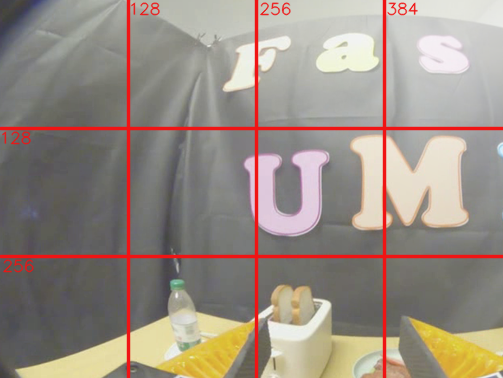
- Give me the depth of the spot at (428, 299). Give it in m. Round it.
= 0.56
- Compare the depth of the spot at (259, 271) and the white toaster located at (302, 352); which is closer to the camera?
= white toaster located at (302, 352)
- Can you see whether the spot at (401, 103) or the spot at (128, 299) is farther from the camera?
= spot at (128, 299)
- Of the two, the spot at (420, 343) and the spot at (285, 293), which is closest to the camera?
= spot at (420, 343)
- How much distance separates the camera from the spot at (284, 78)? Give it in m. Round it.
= 0.97
